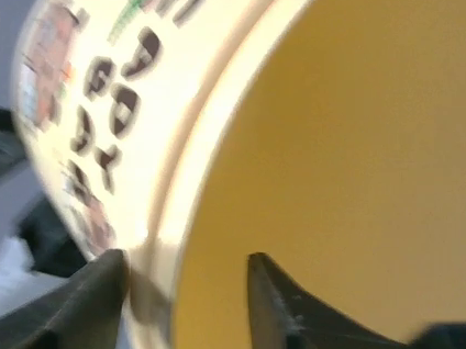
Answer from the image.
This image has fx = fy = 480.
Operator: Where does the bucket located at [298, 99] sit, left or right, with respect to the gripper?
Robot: Measured against the claw, the bucket located at [298, 99] lies right.
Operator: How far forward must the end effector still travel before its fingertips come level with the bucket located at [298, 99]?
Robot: Measured along the approach axis, the fingertips are short of the bucket located at [298, 99] by 2.4 cm.
